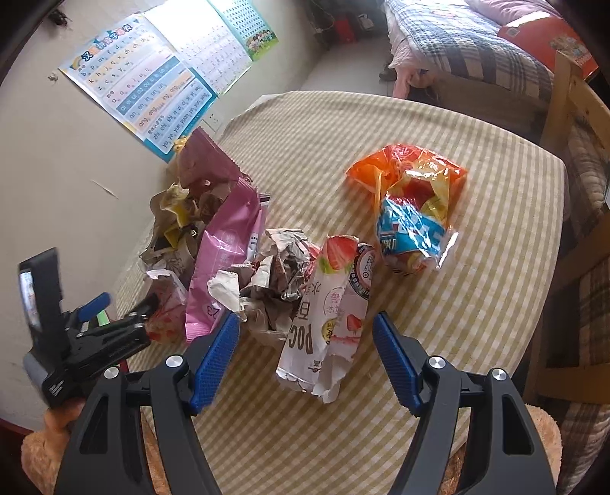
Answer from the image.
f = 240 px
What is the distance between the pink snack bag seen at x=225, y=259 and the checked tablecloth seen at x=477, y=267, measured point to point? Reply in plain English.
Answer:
The vector from the pink snack bag seen at x=225, y=259 to the checked tablecloth seen at x=477, y=267 has a length of 20 cm.
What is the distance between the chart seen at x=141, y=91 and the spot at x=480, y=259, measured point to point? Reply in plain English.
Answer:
The vector from the chart seen at x=141, y=91 to the spot at x=480, y=259 has a length of 92 cm.
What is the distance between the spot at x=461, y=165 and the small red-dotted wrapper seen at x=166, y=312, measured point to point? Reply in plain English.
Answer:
The vector from the spot at x=461, y=165 to the small red-dotted wrapper seen at x=166, y=312 has a length of 32 cm.
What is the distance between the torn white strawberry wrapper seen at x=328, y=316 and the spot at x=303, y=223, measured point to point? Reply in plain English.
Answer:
The vector from the torn white strawberry wrapper seen at x=328, y=316 to the spot at x=303, y=223 has a length of 12 cm.
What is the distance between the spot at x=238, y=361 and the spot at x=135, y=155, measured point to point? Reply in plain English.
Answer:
The vector from the spot at x=238, y=361 to the spot at x=135, y=155 has a length of 71 cm.
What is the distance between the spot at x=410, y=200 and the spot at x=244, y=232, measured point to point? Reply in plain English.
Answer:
The vector from the spot at x=410, y=200 to the spot at x=244, y=232 has a length of 14 cm.
